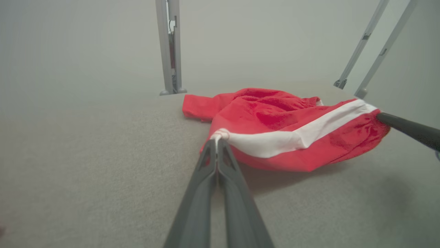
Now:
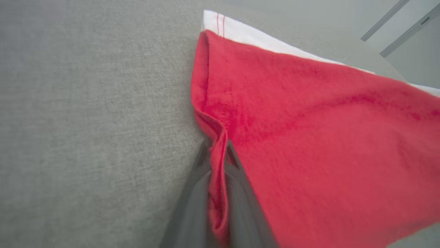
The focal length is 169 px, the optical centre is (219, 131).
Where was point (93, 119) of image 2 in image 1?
[169, 145]
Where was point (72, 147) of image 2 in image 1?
[165, 153]
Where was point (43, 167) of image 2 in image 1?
[158, 158]
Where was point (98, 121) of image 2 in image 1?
[171, 145]
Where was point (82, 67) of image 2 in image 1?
[162, 131]
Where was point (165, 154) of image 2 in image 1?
[193, 152]
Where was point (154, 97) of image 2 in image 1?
[188, 137]
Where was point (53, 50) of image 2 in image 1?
[152, 127]
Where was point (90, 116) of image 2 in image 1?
[168, 144]
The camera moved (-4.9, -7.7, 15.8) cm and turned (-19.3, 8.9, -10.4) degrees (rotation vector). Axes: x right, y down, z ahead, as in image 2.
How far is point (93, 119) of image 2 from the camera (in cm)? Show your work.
Match in image 1: (169, 145)
Lens distortion: small
With the camera's turn undone = (169, 145) rotated by (19.3, -8.9, 10.4) degrees = (140, 73)
Disparity in x = 140 − 93 = 47 px
Pixels from centre = 140 − 219 = -79 px
Depth = (focal length × move right − pixels from centre × move ahead) ÷ disparity = (169 × (-4.9) − (-79) × 15.8) ÷ 47 = (-828.1 − (-1248.2)) ÷ 47 = 420.1 ÷ 47 = 8.9 cm
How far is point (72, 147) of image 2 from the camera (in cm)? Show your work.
Match in image 1: (165, 153)
Lens distortion: too large to triangulate
Depth by eye ≈ 7.6 cm
